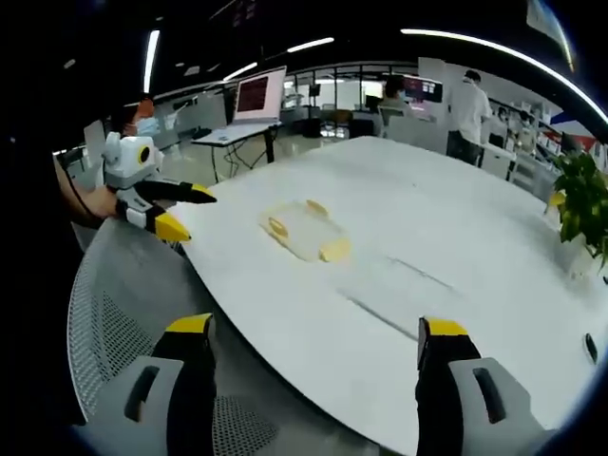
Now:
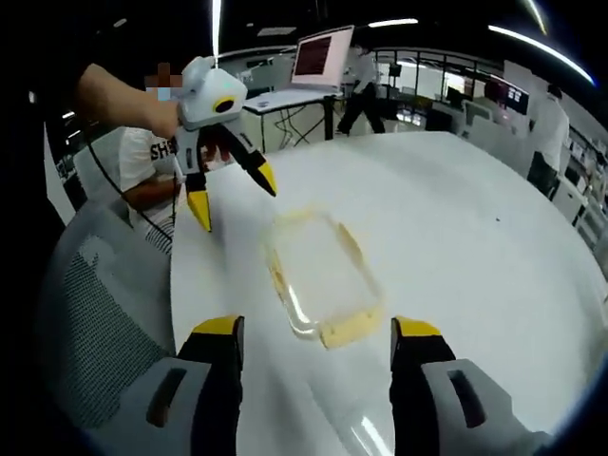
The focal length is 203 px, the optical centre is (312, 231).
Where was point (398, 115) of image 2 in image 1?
[322, 132]
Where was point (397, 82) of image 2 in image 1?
[317, 100]
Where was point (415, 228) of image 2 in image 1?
[353, 198]
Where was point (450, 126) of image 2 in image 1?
[373, 130]
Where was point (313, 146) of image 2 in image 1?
[262, 169]
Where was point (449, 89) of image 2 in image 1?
[367, 97]
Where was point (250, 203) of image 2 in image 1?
[236, 209]
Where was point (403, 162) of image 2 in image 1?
[335, 165]
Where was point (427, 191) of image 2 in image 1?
[356, 178]
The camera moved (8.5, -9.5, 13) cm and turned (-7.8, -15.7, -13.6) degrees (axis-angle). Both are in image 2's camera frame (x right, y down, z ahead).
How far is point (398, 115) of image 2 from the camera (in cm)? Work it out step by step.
Match in image 1: (322, 132)
Lens distortion: too large to triangulate
Estimated depth ≈ 358.1 cm
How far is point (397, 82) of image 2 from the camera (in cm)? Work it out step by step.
Match in image 1: (317, 100)
Lens distortion: too large to triangulate
Estimated depth ≈ 344.2 cm
